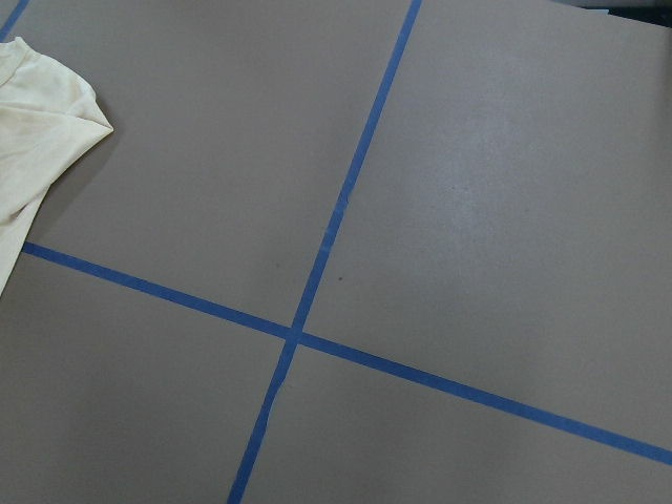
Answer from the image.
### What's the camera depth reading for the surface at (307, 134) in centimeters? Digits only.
45.4

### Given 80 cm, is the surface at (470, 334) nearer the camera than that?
Yes

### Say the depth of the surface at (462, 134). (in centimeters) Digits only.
44.9

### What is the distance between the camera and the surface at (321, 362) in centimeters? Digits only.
38.7

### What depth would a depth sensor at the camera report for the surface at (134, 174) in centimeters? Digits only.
44.8

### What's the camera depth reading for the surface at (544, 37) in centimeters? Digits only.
48.1

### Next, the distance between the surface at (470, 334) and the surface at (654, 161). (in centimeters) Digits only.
23.5

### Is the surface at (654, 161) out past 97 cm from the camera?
No

